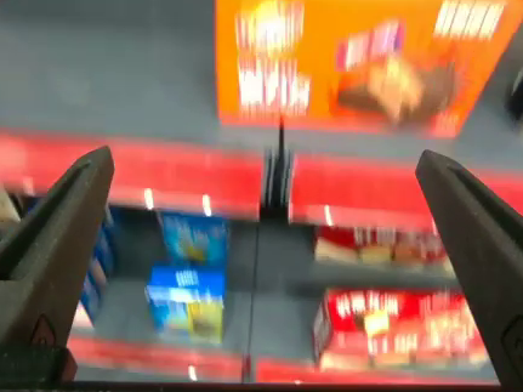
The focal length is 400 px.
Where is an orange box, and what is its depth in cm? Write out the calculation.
Pixel: (364, 38)
Opposite edges: (216, 46), (506, 46)
Size in the image = 506 - 216 = 290 px
Physical size ≈ 15.2 cm
Depth = focal length × physical size / size in the image = 400 × 15.2 / 290 = 21.0 cm
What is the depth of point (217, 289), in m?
0.437
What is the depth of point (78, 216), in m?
0.094
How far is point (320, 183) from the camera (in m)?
0.235
